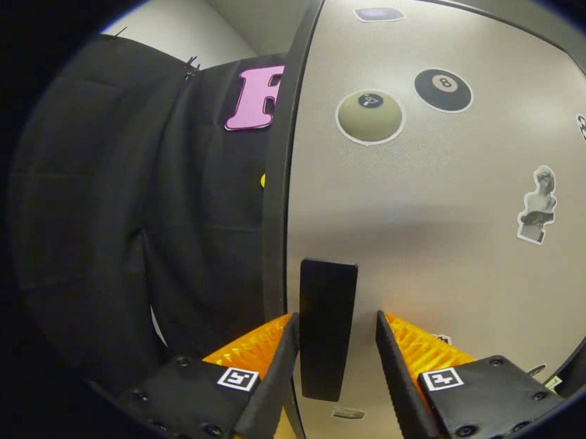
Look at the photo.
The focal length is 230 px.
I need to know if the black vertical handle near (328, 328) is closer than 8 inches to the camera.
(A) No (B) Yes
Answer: (B)
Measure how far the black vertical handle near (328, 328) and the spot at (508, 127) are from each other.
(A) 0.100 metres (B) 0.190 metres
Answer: (B)
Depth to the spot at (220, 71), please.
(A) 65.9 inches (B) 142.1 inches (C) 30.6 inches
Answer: (C)
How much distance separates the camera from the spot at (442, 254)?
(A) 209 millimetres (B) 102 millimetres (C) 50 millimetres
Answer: (B)
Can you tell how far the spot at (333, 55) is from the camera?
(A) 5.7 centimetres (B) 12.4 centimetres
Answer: (B)
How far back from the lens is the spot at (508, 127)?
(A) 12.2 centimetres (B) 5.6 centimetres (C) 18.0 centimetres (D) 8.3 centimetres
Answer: (D)
